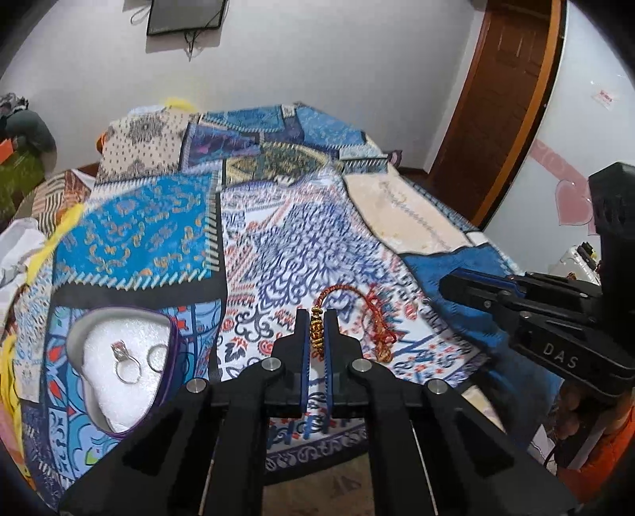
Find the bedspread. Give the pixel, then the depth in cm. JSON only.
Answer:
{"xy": [302, 238], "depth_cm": 20.4}

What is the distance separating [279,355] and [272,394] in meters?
0.019

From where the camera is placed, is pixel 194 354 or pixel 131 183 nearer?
pixel 194 354

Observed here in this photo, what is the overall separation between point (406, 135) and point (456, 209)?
726 mm

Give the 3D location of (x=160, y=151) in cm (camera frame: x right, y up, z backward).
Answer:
(-34.9, 23.1, -41.8)

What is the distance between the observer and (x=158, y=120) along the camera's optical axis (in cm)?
42.8

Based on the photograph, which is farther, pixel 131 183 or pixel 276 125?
pixel 276 125

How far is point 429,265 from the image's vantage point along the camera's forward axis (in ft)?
0.740

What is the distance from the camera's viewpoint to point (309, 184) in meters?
0.282

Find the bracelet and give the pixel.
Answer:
(316, 334)

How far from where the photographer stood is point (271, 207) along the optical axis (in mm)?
282

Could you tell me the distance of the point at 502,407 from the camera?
0.095 m

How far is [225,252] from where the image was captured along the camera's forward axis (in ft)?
0.782

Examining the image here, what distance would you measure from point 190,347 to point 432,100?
7.170ft

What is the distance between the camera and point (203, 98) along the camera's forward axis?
103.8 cm

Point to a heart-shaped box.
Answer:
(119, 357)

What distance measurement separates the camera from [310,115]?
0.695 m

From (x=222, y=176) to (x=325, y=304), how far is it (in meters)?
0.318

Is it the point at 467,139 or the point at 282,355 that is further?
the point at 467,139

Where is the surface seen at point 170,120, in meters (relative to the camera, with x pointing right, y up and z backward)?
(-0.369, 0.338, -0.454)
